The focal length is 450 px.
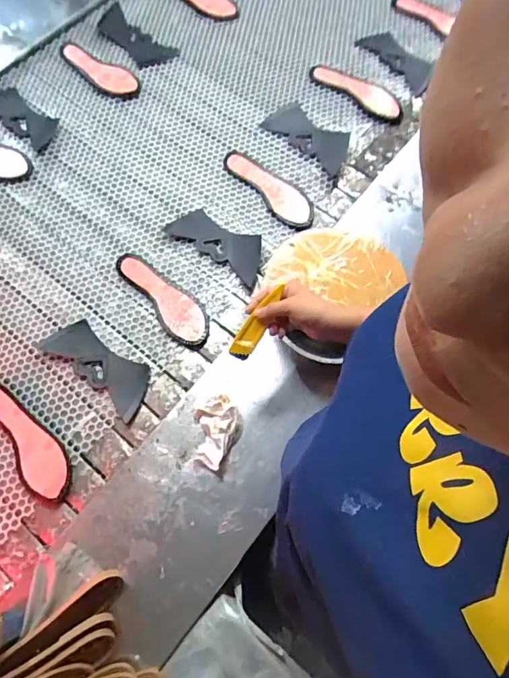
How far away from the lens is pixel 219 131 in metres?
0.960

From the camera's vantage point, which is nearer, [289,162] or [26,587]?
[26,587]

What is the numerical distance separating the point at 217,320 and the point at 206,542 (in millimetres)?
375

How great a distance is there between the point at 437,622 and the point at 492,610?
0.029 meters

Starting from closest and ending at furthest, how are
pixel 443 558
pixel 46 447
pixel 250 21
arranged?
pixel 443 558
pixel 46 447
pixel 250 21

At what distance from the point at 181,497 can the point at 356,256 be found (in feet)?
1.604

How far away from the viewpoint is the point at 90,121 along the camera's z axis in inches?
38.32

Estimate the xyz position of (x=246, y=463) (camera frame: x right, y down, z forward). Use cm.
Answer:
(-1.4, 20.0, 71.8)

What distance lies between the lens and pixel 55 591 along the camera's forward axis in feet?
2.087

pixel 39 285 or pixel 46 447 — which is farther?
pixel 39 285

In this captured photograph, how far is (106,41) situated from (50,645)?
117.7cm

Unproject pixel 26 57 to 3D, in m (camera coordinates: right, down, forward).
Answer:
(-0.523, -0.648, 1.025)

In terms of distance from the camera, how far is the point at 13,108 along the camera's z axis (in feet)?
3.275

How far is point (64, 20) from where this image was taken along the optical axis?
3.524 feet

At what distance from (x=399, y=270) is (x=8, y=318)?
2.324 ft

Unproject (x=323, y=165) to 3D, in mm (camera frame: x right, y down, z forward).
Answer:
(142, -359, 923)

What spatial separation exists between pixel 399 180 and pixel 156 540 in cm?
79.3

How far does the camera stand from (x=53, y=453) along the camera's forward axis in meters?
0.732

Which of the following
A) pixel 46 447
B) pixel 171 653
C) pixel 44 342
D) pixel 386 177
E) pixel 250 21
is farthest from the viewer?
pixel 250 21

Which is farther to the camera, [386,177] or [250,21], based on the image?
[250,21]

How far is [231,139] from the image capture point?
95.3cm

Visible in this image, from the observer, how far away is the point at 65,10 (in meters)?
1.081

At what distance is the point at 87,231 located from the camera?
0.890 m
